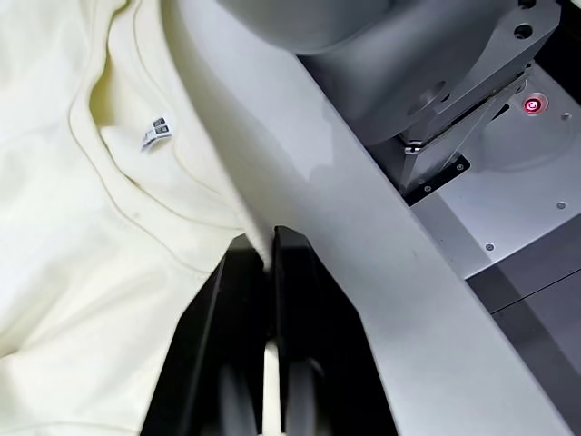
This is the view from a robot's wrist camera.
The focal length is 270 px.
The depth of the spot at pixel (x=64, y=41) is 16.3 cm.
A string stretched from the spot at pixel (x=433, y=40) to the spot at pixel (x=336, y=166) would measure 6.7 cm.
The spot at pixel (x=336, y=166) appears at a camera distance of 10.9 cm.
Comparing how far the spot at pixel (x=521, y=378) and the spot at pixel (x=77, y=181) are from the camera, the nearer is the spot at pixel (x=521, y=378).
In this image, the depth of the spot at pixel (x=407, y=302) is roughly 10.1 cm.
